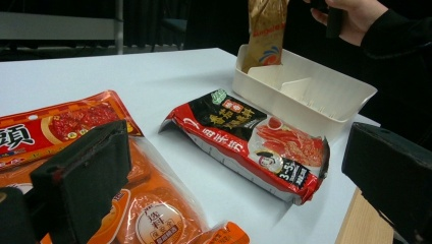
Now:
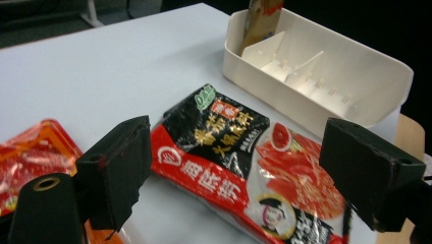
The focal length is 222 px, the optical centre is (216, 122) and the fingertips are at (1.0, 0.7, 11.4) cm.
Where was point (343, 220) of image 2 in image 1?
[320, 170]
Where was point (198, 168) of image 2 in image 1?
[212, 132]
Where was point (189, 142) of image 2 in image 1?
[205, 120]
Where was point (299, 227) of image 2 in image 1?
[285, 167]
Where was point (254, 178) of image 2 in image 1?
[253, 141]
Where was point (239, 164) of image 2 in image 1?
[243, 133]
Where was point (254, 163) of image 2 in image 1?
[254, 133]
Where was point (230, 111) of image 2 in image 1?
[237, 107]
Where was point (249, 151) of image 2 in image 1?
[250, 128]
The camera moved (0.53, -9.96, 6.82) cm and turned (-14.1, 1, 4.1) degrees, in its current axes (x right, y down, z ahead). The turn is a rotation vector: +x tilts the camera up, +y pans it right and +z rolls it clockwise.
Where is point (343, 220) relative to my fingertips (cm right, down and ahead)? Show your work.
Same point in image 1: (320, 170)
Lens distortion: small
Corrected for the turn = (320, 170) rotated by (14.1, -1, -4.1) degrees = (315, 107)
Shift in y = 107 - 220 = -113 px
Pixels from centre = 107 - 122 = -15 px
Depth = (focal length * move down - pixels from centre * move ahead) / shift = (222 * (-9.96) - (-15) * 6.82) / (-113) = (-2211.12 - (-102.3)) / (-113) = -2108.82 / (-113) = 18.7 cm
Right of the camera ≈ 10.9 cm
Down from the camera ≈ 8.4 cm
Offset = (right, down, depth) - fingertips = (10.9, 8.4, 18.7) - (1.0, 0.7, 11.4) = (9.9, 7.7, 7.3) cm
Would the fingertips close on that exact spot? no
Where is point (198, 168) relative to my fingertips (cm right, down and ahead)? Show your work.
Same point in image 1: (212, 132)
Lens distortion: small
Corrected for the turn = (212, 132) rotated by (14.1, -1, -4.1) degrees = (207, 77)
Shift in y = 77 - 168 = -91 px
Pixels from centre = 77 - 122 = -45 px
Depth = (focal length * move down - pixels from centre * move ahead) / shift = (222 * (-9.96) - (-45) * 6.82) / (-91) = (-2211.12 - (-306.9)) / (-91) = -1904.22 / (-91) = 20.9 cm
Right of the camera = (x - centre x) * depth / focal length = (198 - 216) * 20.9 / 222 = -1.7 cm
Down from the camera = (y - centre y) * depth / focal length = (168 - 122) * 20.9 / 222 = 4.3 cm
Offset = (right, down, depth) - fingertips = (-1.7, 4.3, 20.9) - (1.0, 0.7, 11.4) = (-2.7, 3.6, 9.5) cm
Would the fingertips close on that exact spot? no
